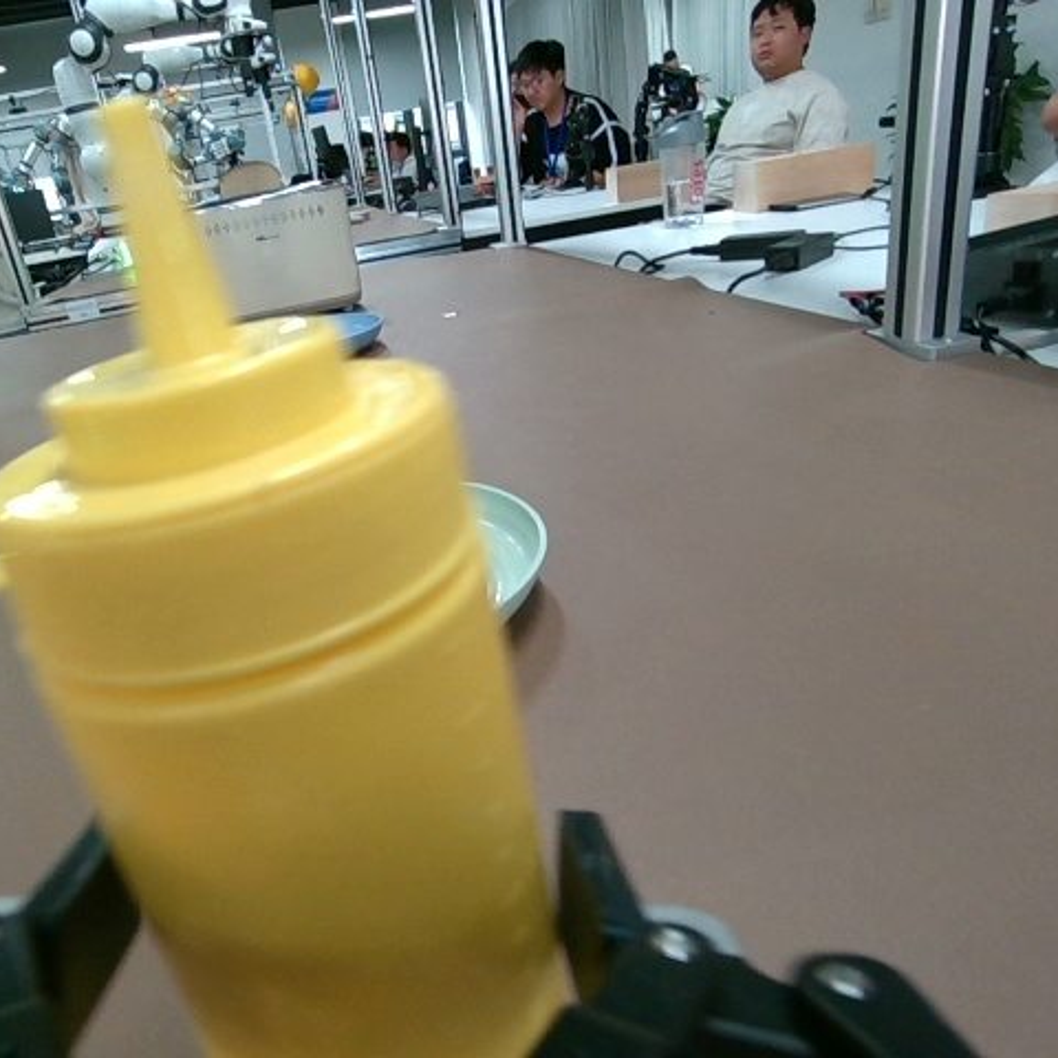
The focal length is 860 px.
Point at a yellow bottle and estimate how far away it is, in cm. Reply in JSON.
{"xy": [241, 552], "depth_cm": 7.9}
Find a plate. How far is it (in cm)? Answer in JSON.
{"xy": [516, 534], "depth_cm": 42.1}
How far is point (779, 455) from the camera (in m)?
0.503
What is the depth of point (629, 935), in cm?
11.3
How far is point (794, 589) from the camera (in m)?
0.363
